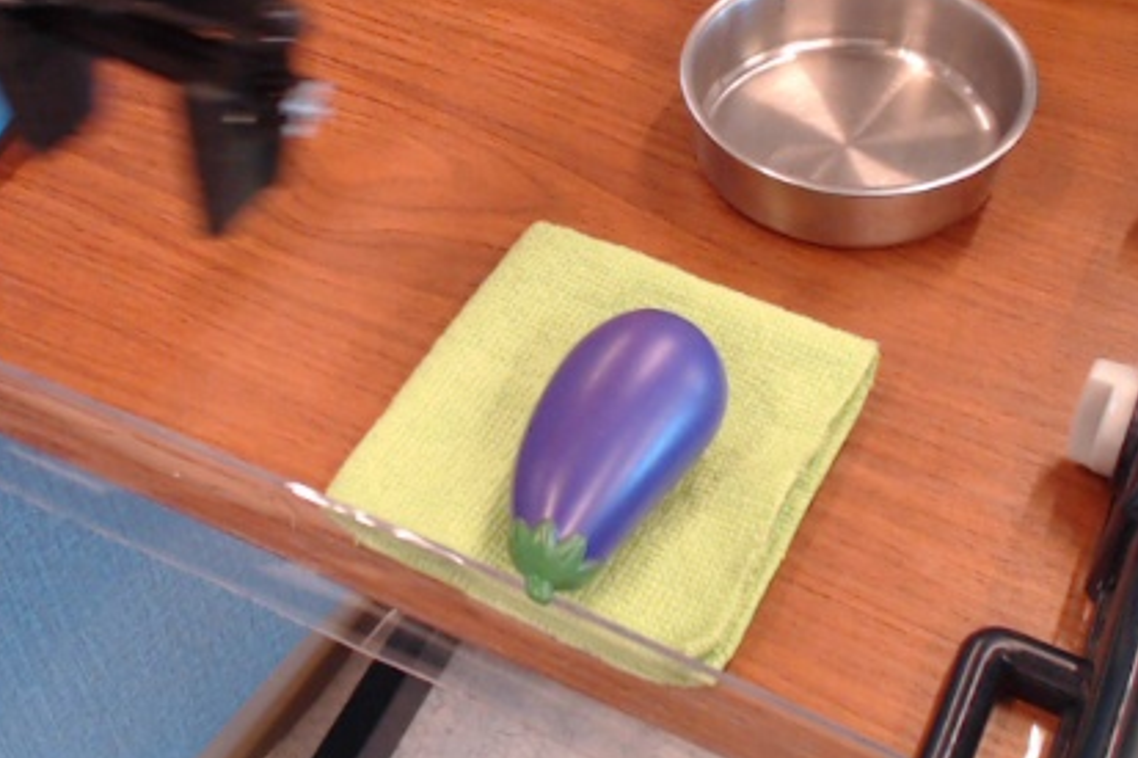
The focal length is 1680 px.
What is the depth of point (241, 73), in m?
0.37
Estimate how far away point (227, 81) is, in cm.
36.4
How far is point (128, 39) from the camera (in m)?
0.38
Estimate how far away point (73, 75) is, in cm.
41.9
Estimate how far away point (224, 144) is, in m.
0.37
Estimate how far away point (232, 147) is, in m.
0.37
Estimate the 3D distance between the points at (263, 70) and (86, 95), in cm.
8.0
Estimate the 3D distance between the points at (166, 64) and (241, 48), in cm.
2.5
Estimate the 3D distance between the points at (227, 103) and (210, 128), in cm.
1.1
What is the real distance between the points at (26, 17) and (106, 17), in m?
0.03
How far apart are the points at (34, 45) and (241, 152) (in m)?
0.07
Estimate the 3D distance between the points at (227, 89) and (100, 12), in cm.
4.6
